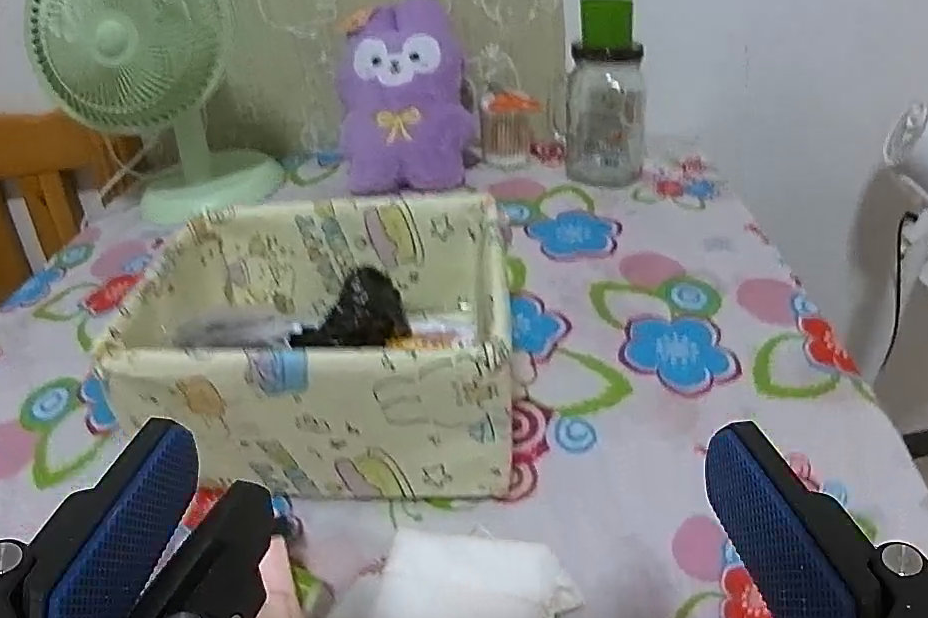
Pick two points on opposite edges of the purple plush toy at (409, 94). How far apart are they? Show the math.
Actual span ≈ 12.3 cm
Edges: (341, 99), (460, 91)
Span in pixels = √((460 - 341)² + (99 - 91)²) = 119 px
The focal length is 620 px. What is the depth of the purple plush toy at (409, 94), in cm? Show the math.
Depth = focal length × actual span / span in pixels = 620 × 12.3 / 119 = 64.1 cm
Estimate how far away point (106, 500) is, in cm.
8.0
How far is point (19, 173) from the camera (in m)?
0.751
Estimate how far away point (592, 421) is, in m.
0.330
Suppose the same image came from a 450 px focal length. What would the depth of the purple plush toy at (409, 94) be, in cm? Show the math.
Depth = focal length × actual span / span in pixels = 450 × 12.3 / 119 = 46.5 cm
